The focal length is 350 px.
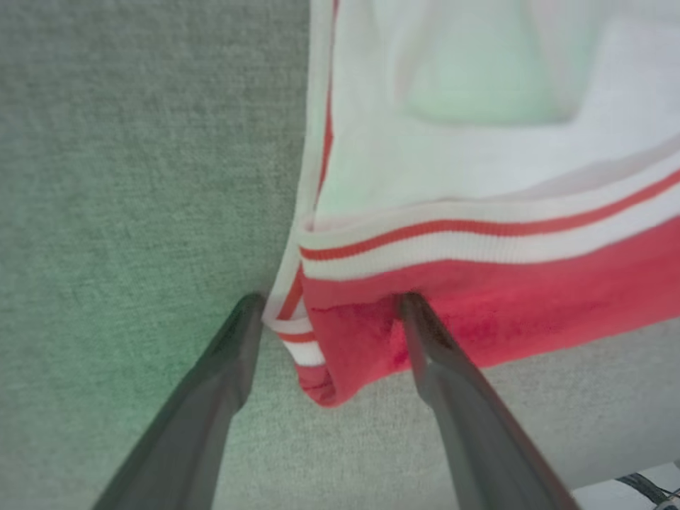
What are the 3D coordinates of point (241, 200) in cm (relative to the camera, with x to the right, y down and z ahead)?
(-2.3, -1.3, 8.1)

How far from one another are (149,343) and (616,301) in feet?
0.481

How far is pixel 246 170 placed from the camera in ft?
0.260

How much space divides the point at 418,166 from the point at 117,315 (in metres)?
0.083

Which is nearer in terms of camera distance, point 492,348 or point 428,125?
point 428,125

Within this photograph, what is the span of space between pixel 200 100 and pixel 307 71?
0.023 metres

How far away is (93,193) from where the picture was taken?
74mm

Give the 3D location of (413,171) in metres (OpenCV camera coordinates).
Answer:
(0.017, -0.020, 0.083)

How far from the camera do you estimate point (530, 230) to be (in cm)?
9.4

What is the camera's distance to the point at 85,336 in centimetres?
8.6

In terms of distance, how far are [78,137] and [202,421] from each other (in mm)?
63

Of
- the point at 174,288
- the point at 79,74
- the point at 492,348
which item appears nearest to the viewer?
the point at 79,74

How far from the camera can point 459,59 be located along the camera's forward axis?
74 millimetres

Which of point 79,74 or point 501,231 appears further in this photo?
point 501,231

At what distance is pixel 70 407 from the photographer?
0.308 feet

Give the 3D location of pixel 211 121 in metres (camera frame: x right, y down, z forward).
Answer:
(-0.027, -0.028, 0.074)

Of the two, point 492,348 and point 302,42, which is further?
point 492,348

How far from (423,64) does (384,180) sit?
0.083ft

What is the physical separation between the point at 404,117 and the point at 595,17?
0.162 feet

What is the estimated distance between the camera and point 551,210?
93 mm

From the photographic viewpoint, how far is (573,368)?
0.434ft

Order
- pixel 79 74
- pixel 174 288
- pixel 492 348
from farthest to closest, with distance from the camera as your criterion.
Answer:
pixel 492 348
pixel 174 288
pixel 79 74

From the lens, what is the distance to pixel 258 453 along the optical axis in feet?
0.395
